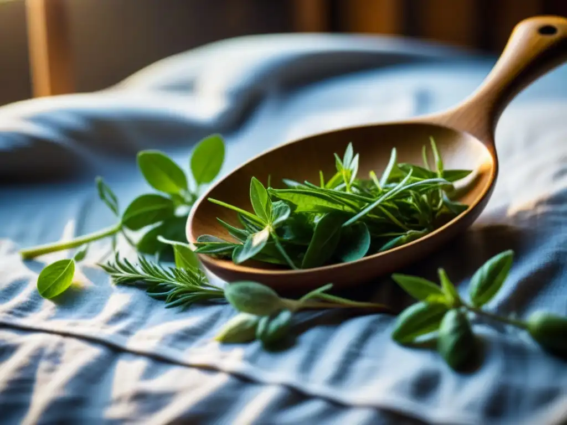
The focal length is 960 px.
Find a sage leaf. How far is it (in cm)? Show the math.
Location: (456, 340)
Edge pixels: (452, 309), (459, 370)
Apparent size = √((459 - 452)² + (370 - 309)²) = 61 px
Physical size ≈ 1.7 cm
Distance = focal length × physical size / apparent size = 960 × 1.7 / 61 = 26.8 cm
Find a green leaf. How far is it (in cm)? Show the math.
Location: (309, 201)
Edge pixels: (269, 191), (352, 210)
Apparent size = √((352 - 269)² + (210 - 191)²) = 85 px
Physical size ≈ 2.7 cm
Distance = focal length × physical size / apparent size = 960 × 2.7 / 85 = 30.5 cm
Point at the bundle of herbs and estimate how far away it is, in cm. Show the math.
Location: (339, 214)
Edge pixels: (196, 246), (469, 174)
Apparent size = √((469 - 196)² + (246 - 174)²) = 282 px
Physical size ≈ 9.1 cm
Distance = focal length × physical size / apparent size = 960 × 9.1 / 282 = 31.0 cm
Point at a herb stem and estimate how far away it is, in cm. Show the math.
Location: (70, 243)
Edge pixels: (22, 255), (120, 228)
Apparent size = √((120 - 22)² + (255 - 228)²) = 102 px
Physical size ≈ 3.9 cm
Distance = focal length × physical size / apparent size = 960 × 3.9 / 102 = 36.7 cm
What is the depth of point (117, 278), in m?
0.335
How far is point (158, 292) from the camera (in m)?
0.324
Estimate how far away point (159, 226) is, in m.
0.362
